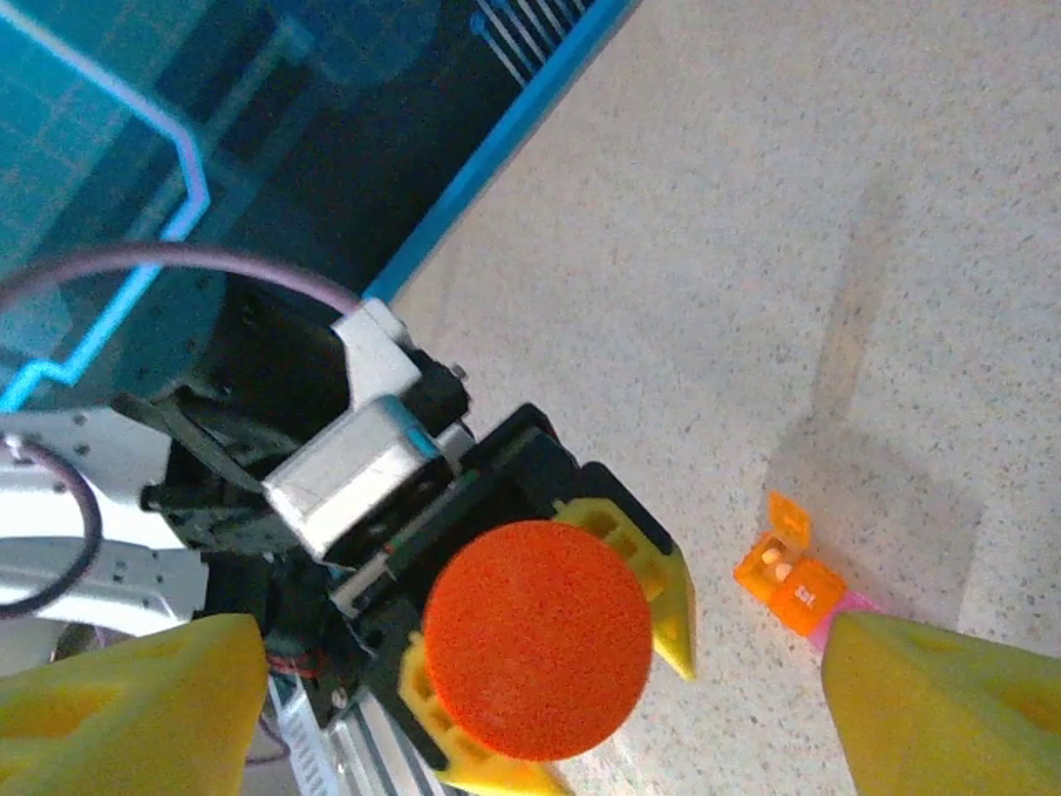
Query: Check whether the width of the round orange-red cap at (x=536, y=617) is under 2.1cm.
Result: No.
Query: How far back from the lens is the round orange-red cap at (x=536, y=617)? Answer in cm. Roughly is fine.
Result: 14cm.
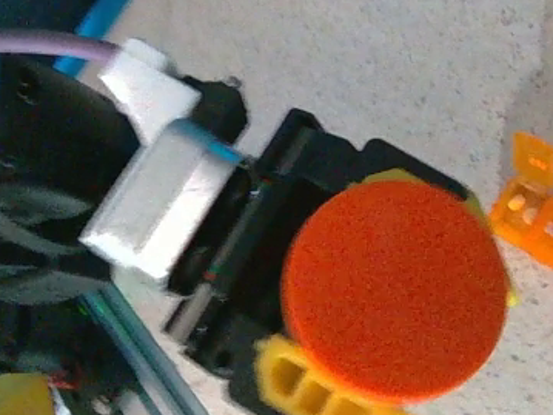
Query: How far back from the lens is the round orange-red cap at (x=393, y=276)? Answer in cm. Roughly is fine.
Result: 13cm.
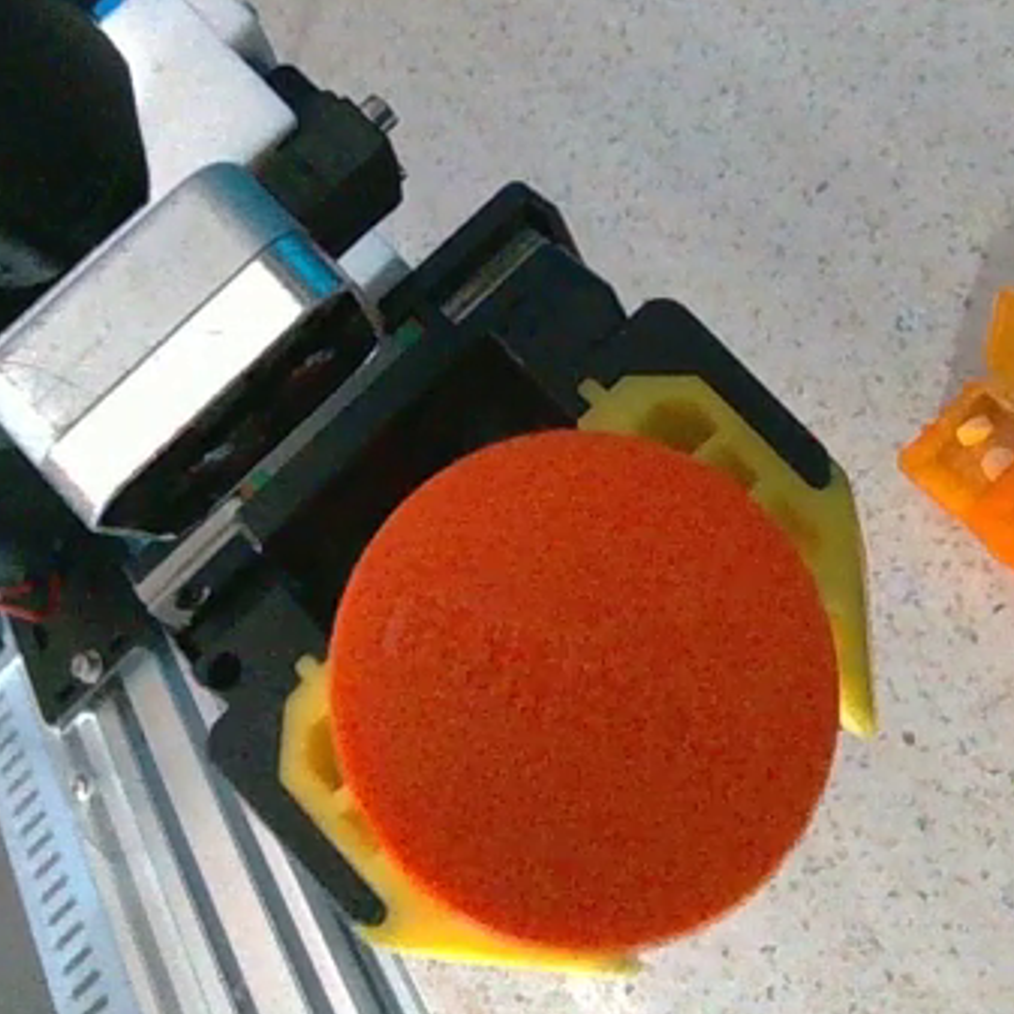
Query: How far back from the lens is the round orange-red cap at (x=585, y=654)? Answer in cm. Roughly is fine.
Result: 11cm.
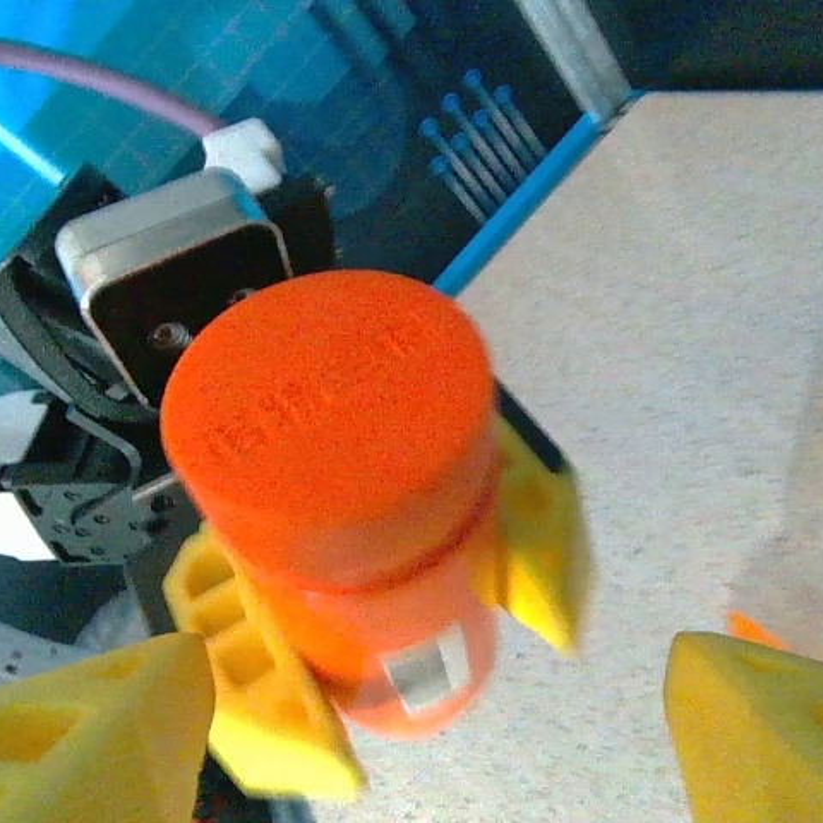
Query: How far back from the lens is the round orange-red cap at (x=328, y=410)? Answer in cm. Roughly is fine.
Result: 9cm.
